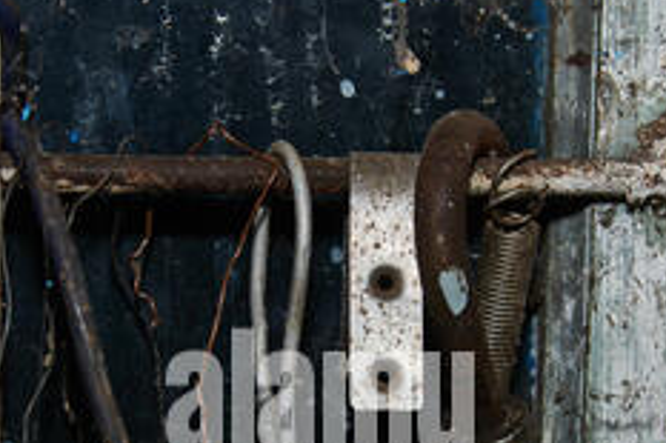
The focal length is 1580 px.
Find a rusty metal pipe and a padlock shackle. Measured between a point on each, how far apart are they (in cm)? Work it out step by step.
Rusty metal pipe: pixel (212, 172), depth ≈ 32.1 cm
Padlock shackle: pixel (453, 244), depth ≈ 30.9 cm
Difference across the image ≈ 5.0 cm
Depth difference = 32.1 − 30.9 = 1.2 cm
Total distance = √(difference across the image² + depth difference²) = √(5.0² + 1.2²) = 5.1 cm
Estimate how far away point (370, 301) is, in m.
0.316
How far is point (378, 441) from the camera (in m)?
0.356
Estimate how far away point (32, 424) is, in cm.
35.0
